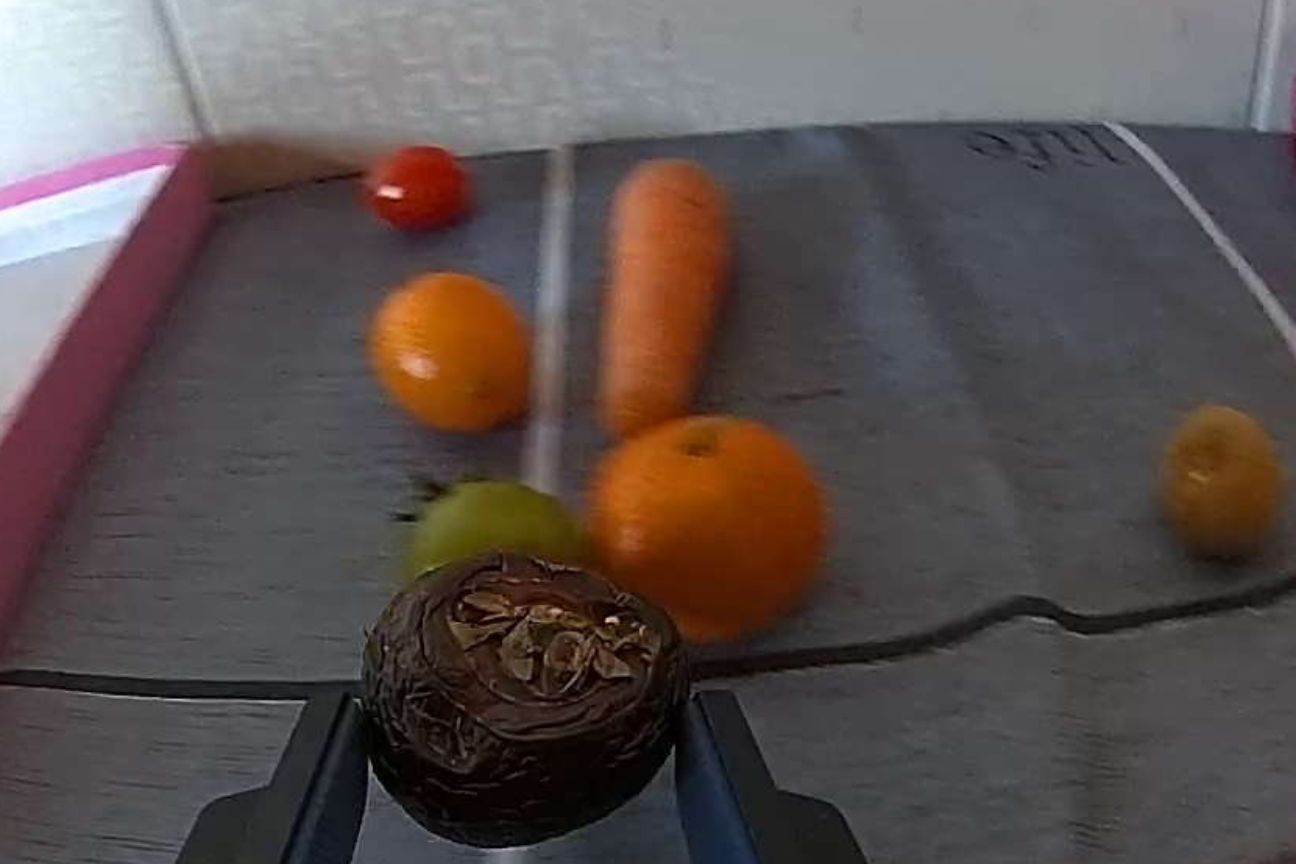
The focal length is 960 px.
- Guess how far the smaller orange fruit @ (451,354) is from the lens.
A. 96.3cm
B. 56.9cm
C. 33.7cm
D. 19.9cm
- D
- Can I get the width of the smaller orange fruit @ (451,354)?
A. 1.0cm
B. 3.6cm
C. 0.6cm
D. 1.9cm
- B
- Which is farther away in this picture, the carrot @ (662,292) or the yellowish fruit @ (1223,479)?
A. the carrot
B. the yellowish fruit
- A
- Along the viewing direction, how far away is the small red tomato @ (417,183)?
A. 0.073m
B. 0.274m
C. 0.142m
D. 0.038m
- B
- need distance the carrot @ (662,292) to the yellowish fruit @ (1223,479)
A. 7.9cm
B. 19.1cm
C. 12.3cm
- C
